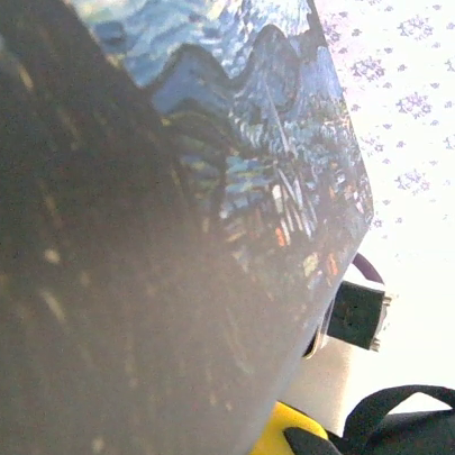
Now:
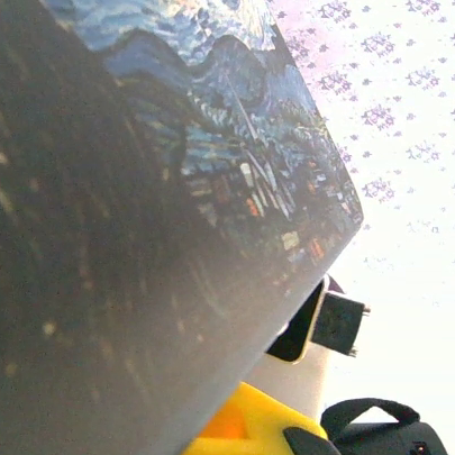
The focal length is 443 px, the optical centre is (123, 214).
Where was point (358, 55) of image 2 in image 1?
[394, 39]
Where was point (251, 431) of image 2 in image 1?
moved
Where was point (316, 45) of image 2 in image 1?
[348, 29]
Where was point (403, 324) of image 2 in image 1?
[436, 322]
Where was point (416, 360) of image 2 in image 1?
[448, 360]
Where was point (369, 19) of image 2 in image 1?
[406, 1]
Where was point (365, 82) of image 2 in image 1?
[401, 68]
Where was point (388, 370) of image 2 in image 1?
[418, 369]
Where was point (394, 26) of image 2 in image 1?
[434, 8]
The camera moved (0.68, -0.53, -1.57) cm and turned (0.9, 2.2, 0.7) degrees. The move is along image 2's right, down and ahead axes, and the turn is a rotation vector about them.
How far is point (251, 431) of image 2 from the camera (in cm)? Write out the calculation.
In image 1: it moved, so can't triangulate
Depth by eye ≈ 6.1 cm
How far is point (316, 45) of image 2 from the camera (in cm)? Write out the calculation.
In image 1: (348, 29)
Lens distortion: small
Corrected for the turn = (348, 29) rotated by (-0.9, -2.2, -0.7) degrees = (323, 38)
Disparity in x = 323 − 316 = 7 px, too small to triangulate
Depth by eye ≈ 71.4 cm
